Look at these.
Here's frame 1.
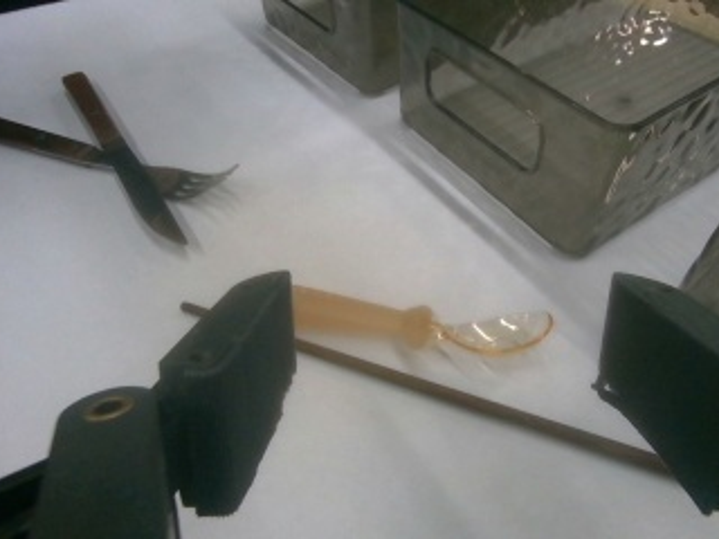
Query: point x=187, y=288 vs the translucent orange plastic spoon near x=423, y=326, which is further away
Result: point x=187, y=288
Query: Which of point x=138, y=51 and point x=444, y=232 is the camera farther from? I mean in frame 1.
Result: point x=138, y=51
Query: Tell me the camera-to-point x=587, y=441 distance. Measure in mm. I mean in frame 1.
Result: roughly 174 mm
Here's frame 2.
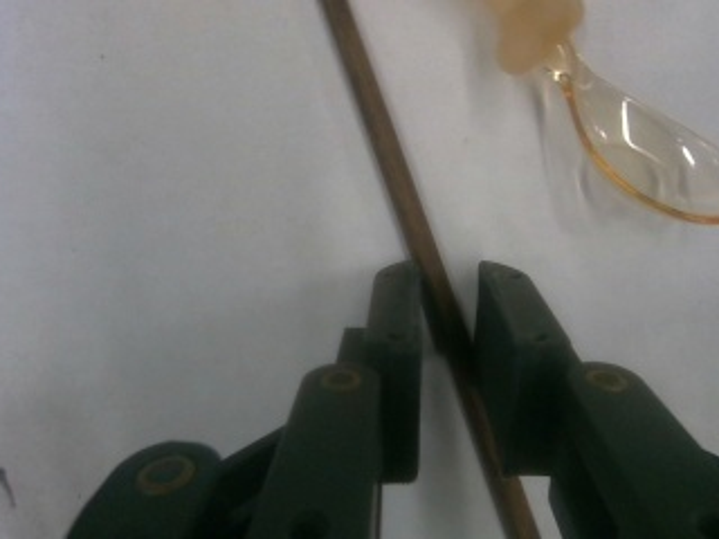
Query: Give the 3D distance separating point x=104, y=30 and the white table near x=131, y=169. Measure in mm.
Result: roughly 29 mm
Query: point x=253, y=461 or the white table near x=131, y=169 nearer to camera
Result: point x=253, y=461
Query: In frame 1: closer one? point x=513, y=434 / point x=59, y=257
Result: point x=513, y=434
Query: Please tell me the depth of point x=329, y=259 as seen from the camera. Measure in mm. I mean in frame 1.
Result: roughly 244 mm
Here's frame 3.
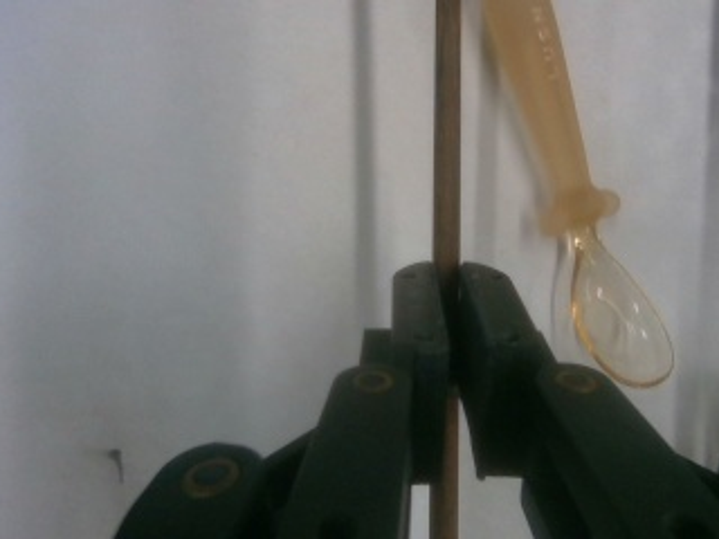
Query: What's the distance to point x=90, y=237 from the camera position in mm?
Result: roughly 138 mm
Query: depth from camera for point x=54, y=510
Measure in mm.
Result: roughly 140 mm
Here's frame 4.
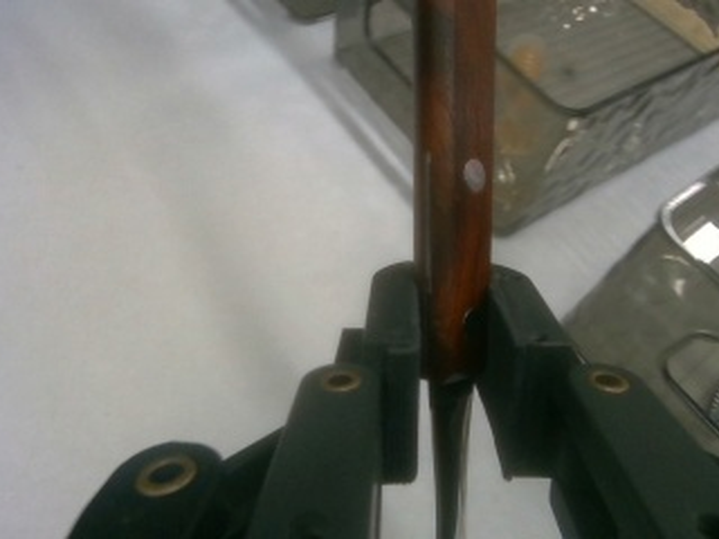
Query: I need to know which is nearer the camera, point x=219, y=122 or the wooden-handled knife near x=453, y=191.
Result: the wooden-handled knife near x=453, y=191
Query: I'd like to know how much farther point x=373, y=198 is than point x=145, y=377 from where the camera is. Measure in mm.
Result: roughly 52 mm
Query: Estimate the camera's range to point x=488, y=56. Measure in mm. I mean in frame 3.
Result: roughly 145 mm
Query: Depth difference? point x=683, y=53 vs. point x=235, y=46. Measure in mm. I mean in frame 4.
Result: roughly 47 mm
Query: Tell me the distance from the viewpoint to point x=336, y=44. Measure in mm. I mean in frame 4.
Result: roughly 270 mm
